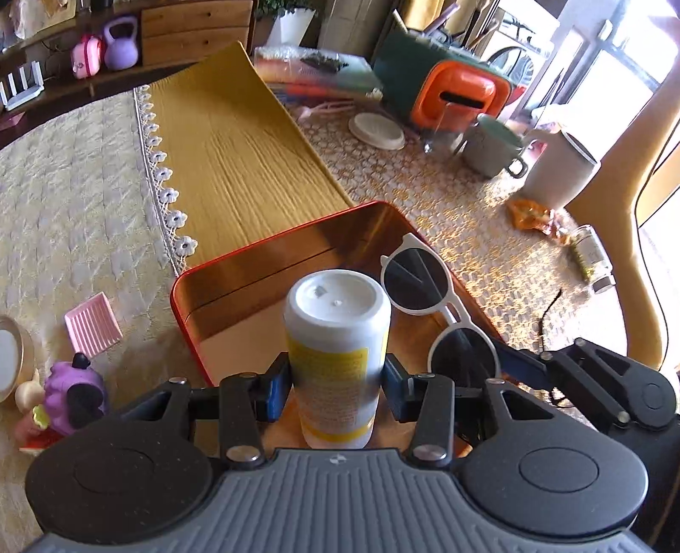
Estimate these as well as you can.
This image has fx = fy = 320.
What depth does the camera see pixel (144, 275) at (centimetres)? Answer in a sentence.

Its depth is about 22.9 centimetres.

Does the camera see pixel (278, 21) at a greater distance than pixel (568, 337)?

yes

What's the 3D distance pixel (463, 160) to pixel (288, 126) (centimetres)? Answer in a sentence.

It comes to 27.2 centimetres.

Pixel (337, 95) or pixel (288, 126): which one is nearer the camera? Answer in a sentence.

Pixel (288, 126) is nearer the lens.

Which is nearer in depth, pixel (463, 160) or pixel (269, 123)? Answer in a sentence.

Pixel (269, 123) sits closer.

